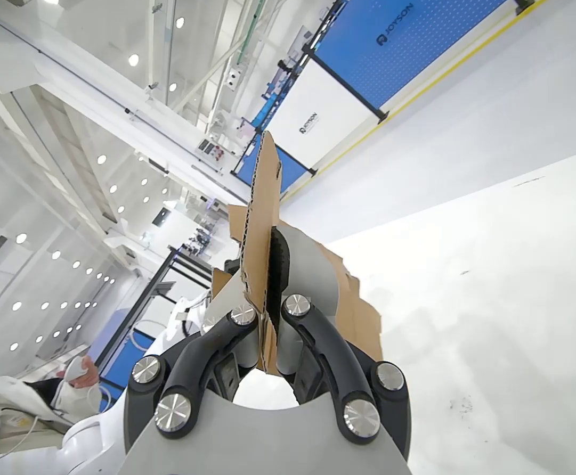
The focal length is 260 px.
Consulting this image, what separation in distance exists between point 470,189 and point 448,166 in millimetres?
313

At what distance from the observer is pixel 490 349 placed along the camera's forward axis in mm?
266

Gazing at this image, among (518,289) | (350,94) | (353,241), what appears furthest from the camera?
(350,94)

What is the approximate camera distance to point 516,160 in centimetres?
119.6

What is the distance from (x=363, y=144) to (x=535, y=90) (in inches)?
76.88

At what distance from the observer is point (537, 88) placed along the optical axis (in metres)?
1.285

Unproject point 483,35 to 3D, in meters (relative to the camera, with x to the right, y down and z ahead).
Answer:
(1.643, -1.704, 2.062)

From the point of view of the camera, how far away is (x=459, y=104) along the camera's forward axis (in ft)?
6.104

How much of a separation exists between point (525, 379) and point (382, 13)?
2.949 metres

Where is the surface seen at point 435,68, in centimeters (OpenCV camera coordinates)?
(142.6, -163.8, 245.4)

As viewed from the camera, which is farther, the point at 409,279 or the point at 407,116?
the point at 407,116

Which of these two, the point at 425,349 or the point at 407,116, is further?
the point at 407,116

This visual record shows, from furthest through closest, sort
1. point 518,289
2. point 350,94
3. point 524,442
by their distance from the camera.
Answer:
point 350,94 → point 518,289 → point 524,442

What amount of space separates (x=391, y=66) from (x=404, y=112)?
45.8 cm

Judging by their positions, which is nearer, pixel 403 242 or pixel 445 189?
pixel 403 242

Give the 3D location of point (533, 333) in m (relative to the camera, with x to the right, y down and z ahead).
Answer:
(0.240, 0.094, 0.241)

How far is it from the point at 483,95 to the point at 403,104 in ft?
4.086

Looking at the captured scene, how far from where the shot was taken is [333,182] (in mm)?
3313

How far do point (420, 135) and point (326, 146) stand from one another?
1.663 metres

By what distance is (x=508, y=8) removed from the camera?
1.831 metres

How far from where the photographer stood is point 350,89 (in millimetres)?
2859

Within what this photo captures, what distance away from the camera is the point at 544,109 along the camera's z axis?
1.192m

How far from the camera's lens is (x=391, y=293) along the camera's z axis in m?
0.437
